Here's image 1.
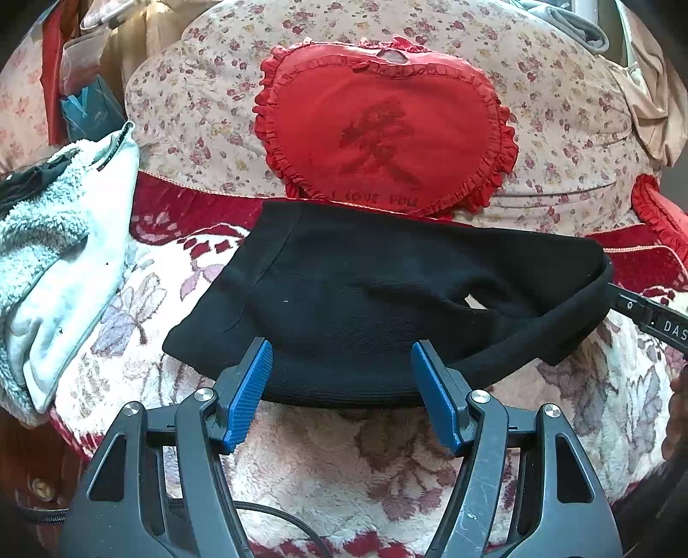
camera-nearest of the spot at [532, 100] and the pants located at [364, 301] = the pants located at [364, 301]
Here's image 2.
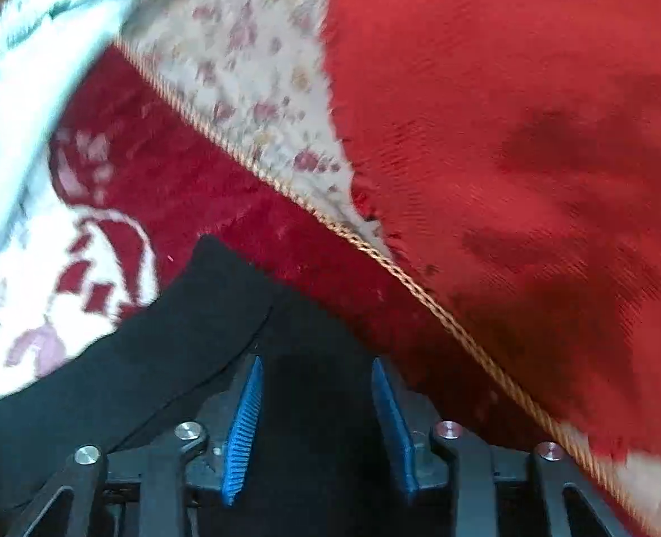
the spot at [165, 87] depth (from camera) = 26.8 cm
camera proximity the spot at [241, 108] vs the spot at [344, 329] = the spot at [344, 329]
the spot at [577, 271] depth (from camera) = 10.4 cm
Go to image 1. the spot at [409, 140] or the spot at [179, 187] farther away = the spot at [179, 187]
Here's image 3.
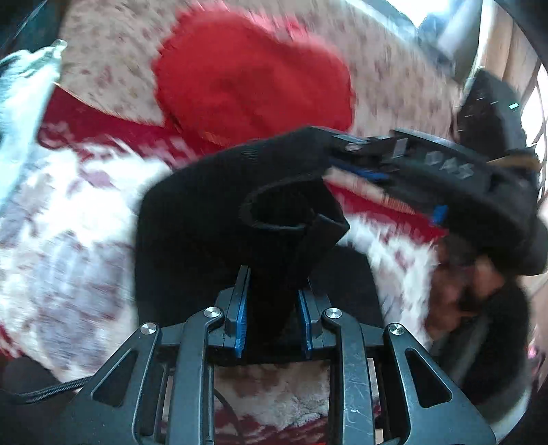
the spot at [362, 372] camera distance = 4.9 cm
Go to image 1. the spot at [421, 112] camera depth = 29.5 cm
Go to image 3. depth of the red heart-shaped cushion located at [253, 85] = 30.4 cm
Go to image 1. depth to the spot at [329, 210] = 32.9 cm
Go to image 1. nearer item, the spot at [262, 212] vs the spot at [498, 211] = the spot at [262, 212]
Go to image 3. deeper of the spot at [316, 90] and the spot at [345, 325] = the spot at [316, 90]
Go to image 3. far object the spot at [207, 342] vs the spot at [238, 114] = the spot at [238, 114]
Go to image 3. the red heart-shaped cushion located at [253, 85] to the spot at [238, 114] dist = 5.9 cm
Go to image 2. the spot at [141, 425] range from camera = 10.8 cm
